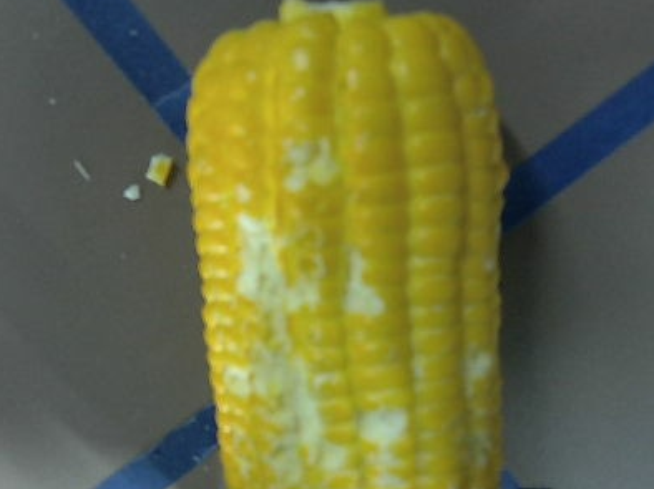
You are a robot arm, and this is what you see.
does the spot at (248,290) sit closer to the lens than the spot at (17,65) does
Answer in JSON.

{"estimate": true}

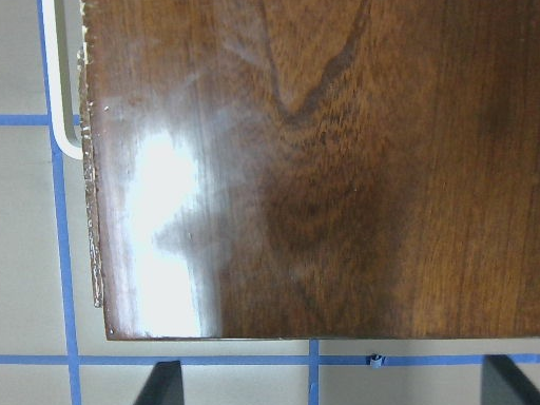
does the spot at (254,366) sit closer to the lens than the spot at (443,133) does
Answer in JSON.

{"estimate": false}

